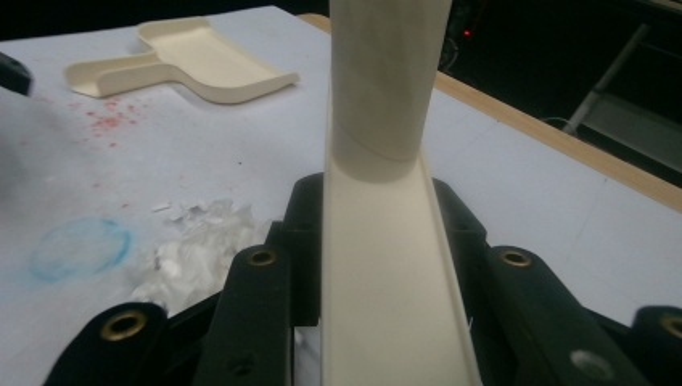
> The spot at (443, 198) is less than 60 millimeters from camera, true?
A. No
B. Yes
A
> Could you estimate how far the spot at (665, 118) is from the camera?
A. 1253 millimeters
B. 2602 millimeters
A
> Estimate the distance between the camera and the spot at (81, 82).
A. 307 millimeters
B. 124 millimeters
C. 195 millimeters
A
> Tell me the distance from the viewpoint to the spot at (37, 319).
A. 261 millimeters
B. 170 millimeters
B
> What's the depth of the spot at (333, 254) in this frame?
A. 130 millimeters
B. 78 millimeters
B
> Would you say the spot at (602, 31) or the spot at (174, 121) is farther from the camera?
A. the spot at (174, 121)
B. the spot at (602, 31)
B
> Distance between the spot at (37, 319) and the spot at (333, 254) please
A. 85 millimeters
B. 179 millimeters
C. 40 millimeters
B
